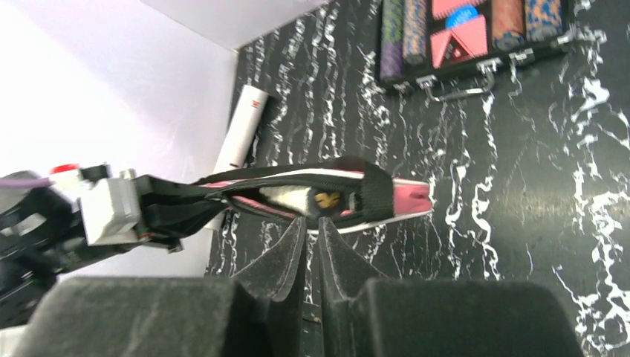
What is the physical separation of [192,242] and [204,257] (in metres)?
0.061

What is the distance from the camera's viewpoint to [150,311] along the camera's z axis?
32mm

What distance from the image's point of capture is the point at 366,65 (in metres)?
0.665

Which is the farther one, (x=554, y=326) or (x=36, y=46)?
(x=36, y=46)

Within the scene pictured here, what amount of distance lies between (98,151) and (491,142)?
0.839 meters

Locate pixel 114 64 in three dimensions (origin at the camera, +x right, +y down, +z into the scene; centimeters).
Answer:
(-50.4, -29.5, 79.8)

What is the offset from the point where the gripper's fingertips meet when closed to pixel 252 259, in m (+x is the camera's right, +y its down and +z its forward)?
(-0.151, 0.169, 0.637)

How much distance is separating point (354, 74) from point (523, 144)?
0.362 meters

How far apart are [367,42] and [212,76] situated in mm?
544

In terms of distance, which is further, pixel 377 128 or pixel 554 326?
pixel 377 128

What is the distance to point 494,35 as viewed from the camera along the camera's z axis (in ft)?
1.540

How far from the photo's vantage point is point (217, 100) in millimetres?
1015

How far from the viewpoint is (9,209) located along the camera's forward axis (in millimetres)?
276

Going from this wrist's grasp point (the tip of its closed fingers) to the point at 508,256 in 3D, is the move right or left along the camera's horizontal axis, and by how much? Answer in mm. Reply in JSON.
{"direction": "right", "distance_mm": 268}

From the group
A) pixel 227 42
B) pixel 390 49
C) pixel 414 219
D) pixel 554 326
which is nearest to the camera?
pixel 554 326

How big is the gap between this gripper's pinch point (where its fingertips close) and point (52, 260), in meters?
0.312

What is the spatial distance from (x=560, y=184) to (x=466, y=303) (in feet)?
1.611

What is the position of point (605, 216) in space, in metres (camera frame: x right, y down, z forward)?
(0.349, 0.042, 0.382)

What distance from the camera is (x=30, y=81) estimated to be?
26.71 inches

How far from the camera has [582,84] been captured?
0.420 metres

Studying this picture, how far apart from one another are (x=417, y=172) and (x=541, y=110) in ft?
0.640

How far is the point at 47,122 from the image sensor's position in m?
0.696

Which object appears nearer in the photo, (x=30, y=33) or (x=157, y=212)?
(x=157, y=212)

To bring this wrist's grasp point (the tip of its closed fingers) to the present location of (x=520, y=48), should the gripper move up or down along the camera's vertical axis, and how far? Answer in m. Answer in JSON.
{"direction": "up", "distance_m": 0.205}

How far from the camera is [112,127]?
79.1 centimetres

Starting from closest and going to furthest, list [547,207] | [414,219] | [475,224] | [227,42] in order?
[547,207] → [475,224] → [414,219] → [227,42]

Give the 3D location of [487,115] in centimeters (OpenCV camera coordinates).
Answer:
(26.5, -10.2, 49.1)
